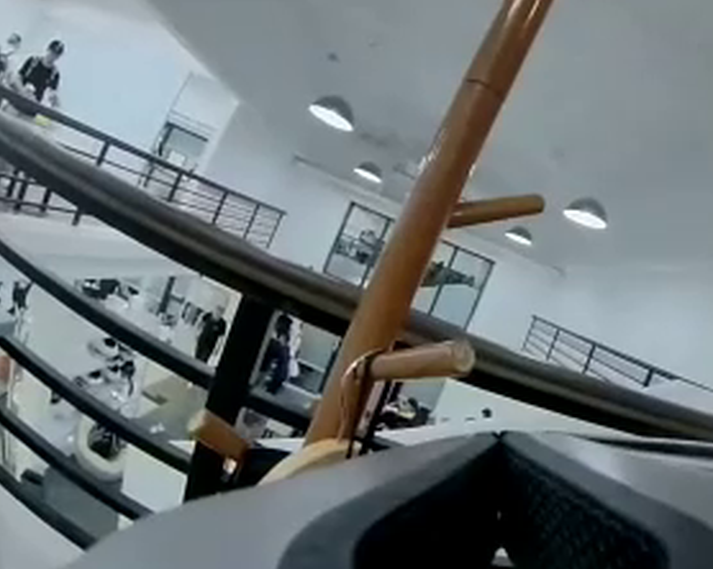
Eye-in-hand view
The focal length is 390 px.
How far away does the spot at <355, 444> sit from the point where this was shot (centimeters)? 26.2 centimeters
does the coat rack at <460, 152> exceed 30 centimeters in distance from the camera nope
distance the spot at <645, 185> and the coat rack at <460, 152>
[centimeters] 465.6 centimeters
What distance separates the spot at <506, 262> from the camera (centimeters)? 597.5 centimeters
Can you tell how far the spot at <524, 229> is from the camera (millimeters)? 5564 millimeters
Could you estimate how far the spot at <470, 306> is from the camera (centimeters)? 615.2 centimeters
